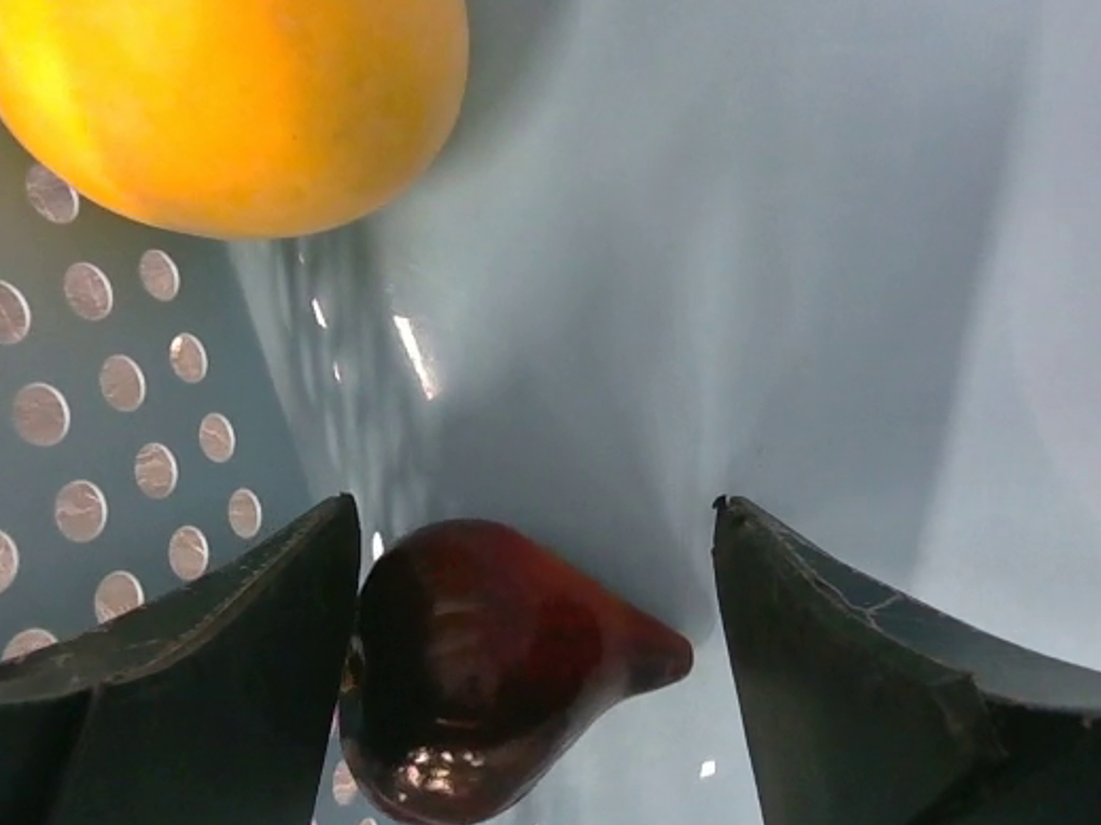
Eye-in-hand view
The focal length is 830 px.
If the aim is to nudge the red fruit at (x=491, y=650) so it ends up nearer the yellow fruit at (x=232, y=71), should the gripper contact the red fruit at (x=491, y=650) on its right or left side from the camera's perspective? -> Right
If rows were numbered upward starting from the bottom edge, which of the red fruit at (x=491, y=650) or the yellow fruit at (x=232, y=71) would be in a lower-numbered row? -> The red fruit
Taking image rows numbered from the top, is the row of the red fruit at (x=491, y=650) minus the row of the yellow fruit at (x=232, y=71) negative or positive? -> Positive
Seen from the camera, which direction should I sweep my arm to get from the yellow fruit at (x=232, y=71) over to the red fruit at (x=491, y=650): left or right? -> Right
